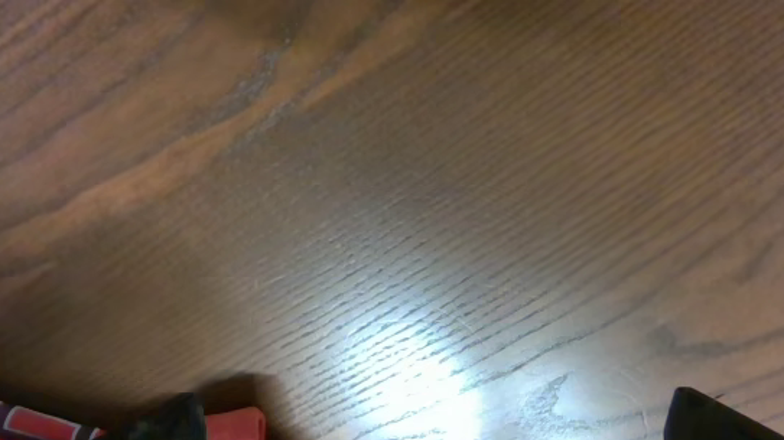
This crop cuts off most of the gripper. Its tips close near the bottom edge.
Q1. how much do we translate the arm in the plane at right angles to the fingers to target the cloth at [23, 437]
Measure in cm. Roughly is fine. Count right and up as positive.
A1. [-22, -12]

